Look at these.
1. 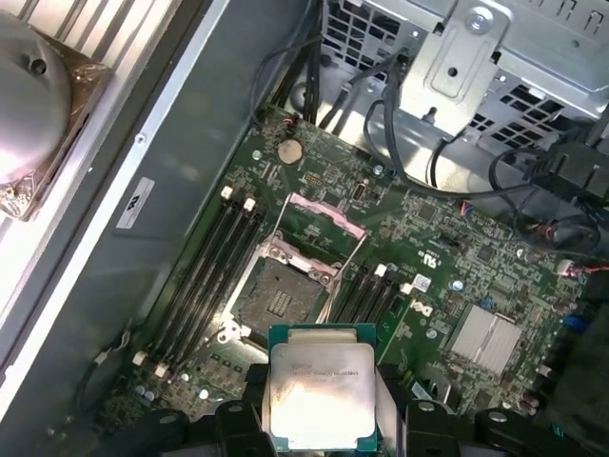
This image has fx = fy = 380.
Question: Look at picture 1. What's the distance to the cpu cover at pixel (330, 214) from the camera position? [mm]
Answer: 306 mm from the camera.

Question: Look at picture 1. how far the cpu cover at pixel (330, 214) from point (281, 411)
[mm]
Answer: ~180 mm

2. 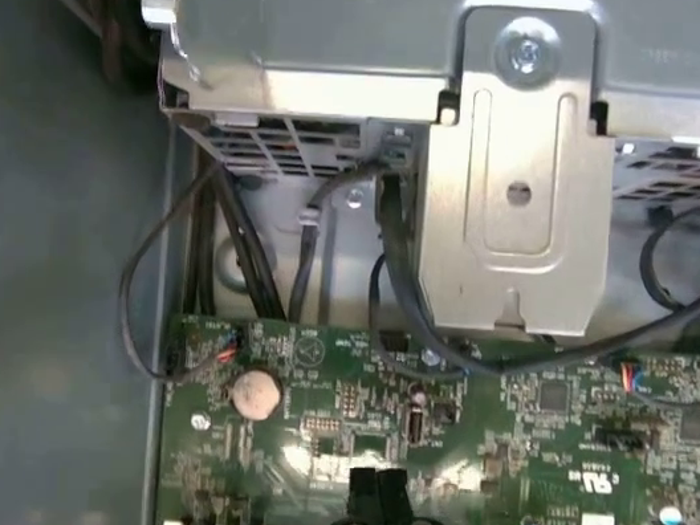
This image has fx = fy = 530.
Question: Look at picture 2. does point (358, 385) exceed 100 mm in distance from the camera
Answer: Yes.

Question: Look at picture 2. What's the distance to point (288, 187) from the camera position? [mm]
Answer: Looks like 239 mm.

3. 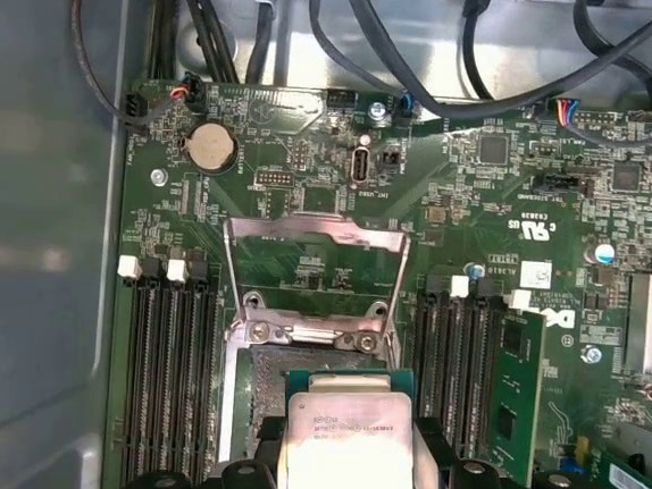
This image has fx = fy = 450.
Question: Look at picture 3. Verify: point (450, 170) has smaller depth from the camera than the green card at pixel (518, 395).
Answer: No.

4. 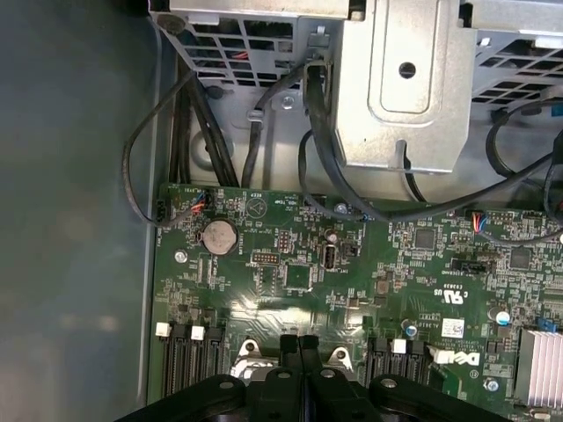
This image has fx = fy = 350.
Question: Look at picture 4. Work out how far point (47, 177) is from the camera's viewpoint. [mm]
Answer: It's 115 mm away.

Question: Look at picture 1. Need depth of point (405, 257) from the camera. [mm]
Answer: Approximately 309 mm.

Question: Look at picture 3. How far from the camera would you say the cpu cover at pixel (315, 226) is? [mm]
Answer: About 196 mm.

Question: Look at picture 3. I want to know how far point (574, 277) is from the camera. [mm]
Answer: About 195 mm.

